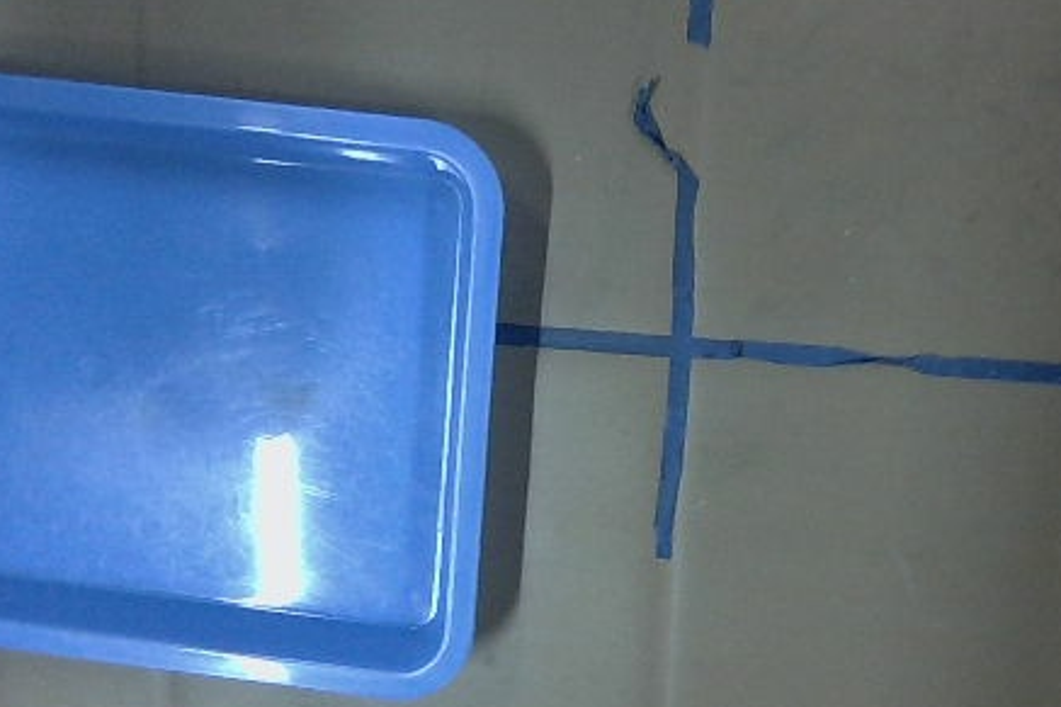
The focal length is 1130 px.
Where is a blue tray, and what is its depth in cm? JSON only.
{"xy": [193, 319], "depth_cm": 53.8}
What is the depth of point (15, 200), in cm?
53.5
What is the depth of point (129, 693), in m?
0.572
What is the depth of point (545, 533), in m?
0.543
